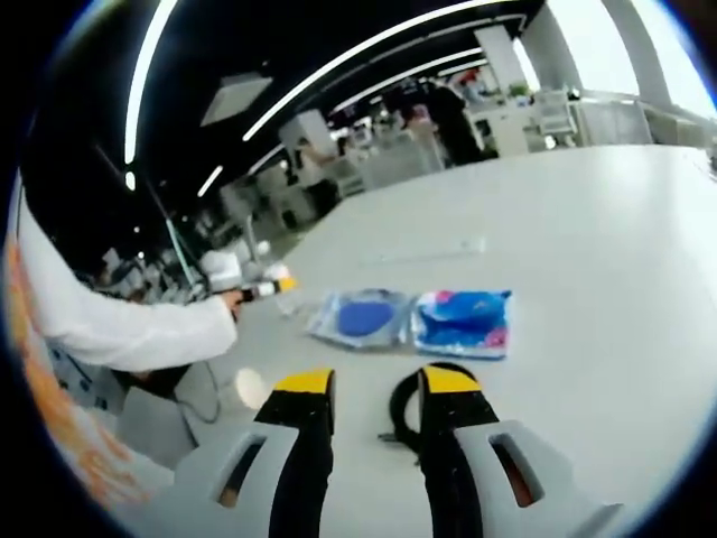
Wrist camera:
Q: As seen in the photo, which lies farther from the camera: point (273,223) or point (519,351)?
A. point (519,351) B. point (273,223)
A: B
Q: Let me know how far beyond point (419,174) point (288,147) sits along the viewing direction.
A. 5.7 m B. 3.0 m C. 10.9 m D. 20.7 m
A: B
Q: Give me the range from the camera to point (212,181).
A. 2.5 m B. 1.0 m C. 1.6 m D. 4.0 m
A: D
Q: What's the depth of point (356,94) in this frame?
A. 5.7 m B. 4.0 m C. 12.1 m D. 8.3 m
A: B
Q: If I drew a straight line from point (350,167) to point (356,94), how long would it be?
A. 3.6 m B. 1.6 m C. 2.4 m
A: C
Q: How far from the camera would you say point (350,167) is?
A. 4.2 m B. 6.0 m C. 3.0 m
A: C
